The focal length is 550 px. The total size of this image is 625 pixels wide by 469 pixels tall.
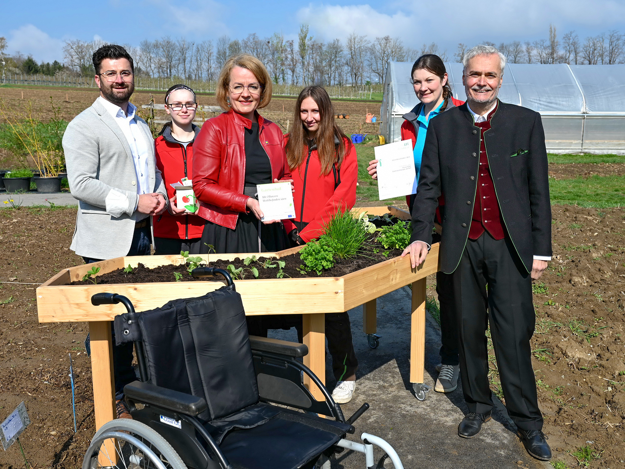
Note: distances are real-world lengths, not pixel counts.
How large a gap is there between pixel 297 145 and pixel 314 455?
2.15m

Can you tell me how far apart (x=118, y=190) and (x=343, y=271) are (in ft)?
4.39

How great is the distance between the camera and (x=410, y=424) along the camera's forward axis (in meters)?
3.35

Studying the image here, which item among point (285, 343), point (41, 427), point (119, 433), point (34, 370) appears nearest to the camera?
point (119, 433)

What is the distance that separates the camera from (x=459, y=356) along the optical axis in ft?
10.9

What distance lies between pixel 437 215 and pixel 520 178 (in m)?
0.84

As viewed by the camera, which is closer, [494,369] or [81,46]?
[494,369]

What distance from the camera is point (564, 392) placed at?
12.2ft

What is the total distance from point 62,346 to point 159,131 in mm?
8440

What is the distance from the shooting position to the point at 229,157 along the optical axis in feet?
11.0

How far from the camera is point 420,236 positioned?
3240mm

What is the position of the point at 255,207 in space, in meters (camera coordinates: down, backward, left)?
(-0.16, -3.23, 0.33)

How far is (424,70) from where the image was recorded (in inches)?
138

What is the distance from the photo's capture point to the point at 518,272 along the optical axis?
3031 mm

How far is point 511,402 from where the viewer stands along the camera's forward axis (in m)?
3.07

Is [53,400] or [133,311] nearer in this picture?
[133,311]

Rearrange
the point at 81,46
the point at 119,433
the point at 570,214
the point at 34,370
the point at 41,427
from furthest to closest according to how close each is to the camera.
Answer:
the point at 81,46 → the point at 570,214 → the point at 34,370 → the point at 41,427 → the point at 119,433

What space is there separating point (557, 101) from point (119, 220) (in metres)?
18.5

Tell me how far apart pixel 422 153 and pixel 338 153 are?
24.7 inches

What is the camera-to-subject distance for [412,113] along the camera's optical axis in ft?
12.3

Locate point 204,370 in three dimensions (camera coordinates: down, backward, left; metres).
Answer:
(0.62, -2.49, 0.49)

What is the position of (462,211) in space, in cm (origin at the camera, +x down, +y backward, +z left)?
(-13, -308, -85)
